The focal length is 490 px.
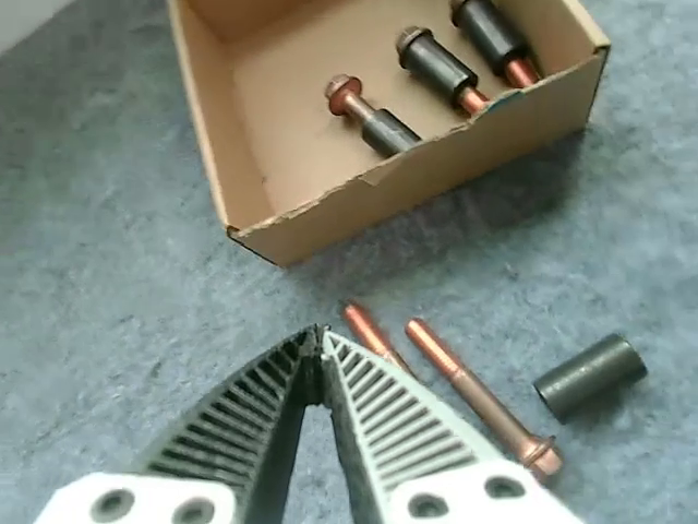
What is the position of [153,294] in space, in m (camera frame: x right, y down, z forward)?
(-0.102, 0.017, 0.258)

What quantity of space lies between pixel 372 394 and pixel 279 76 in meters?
0.218

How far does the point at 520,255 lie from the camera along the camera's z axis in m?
0.202

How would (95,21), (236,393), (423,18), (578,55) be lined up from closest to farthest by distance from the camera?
(236,393), (578,55), (423,18), (95,21)

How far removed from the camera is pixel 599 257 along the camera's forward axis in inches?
7.57

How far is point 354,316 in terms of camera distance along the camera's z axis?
0.211 m

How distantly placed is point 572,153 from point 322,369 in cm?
15.1

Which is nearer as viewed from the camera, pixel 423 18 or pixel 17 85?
pixel 423 18

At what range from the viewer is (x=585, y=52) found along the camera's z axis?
176 mm

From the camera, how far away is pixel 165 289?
0.256m

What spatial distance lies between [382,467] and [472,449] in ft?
0.053

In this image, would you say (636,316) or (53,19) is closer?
(636,316)

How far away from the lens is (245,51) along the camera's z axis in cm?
28.7

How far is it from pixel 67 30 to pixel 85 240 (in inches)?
7.07

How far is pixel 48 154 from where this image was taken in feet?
1.053

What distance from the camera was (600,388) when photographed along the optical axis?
168 mm

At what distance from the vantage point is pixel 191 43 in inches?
9.45

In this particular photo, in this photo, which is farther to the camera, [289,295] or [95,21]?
[95,21]

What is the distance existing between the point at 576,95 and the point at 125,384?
0.788ft

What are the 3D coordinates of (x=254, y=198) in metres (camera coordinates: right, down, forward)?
(-0.044, -0.029, 0.229)

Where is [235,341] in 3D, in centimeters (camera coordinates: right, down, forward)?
(-5.4, 3.8, 23.3)

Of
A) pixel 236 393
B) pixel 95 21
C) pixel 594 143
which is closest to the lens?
pixel 236 393

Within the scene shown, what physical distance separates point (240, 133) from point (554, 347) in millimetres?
180
